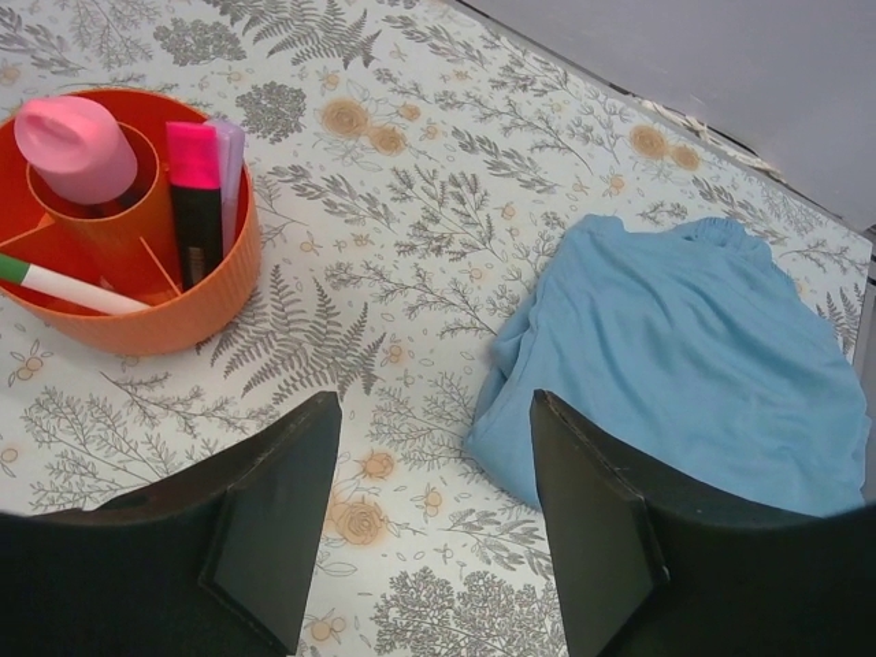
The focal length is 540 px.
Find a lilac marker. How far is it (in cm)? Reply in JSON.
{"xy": [229, 158], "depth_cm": 30.4}
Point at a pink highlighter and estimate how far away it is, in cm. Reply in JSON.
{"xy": [195, 171], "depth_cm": 29.1}
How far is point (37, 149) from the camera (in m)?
0.24
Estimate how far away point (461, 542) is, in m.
0.37
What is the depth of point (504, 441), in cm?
35.7
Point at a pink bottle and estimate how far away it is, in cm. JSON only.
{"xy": [75, 144], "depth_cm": 23.9}
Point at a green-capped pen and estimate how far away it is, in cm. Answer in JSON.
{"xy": [55, 284], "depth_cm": 28.5}
